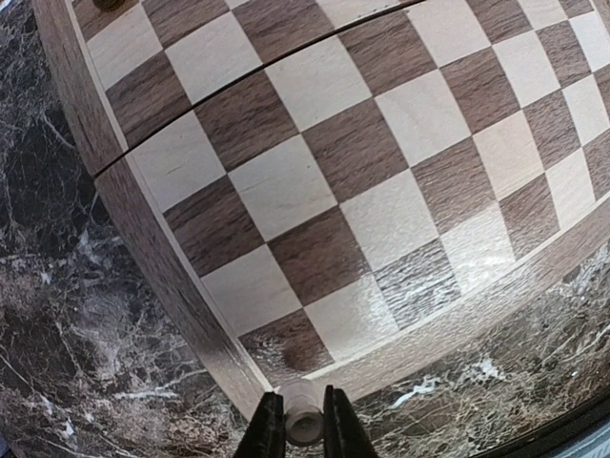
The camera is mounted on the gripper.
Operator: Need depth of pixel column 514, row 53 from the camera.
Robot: Depth: 10.6 cm.
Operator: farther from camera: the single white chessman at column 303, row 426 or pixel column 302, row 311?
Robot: It's pixel column 302, row 311.
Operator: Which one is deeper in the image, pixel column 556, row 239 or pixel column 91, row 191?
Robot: pixel column 91, row 191
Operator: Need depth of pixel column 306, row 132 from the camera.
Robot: 11.5 cm from the camera.
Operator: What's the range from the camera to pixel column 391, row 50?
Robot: Estimated at 10.9 cm.
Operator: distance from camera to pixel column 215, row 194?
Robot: About 11.9 cm from the camera.
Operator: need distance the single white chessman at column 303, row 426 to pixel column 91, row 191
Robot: Estimated: 14.7 cm.
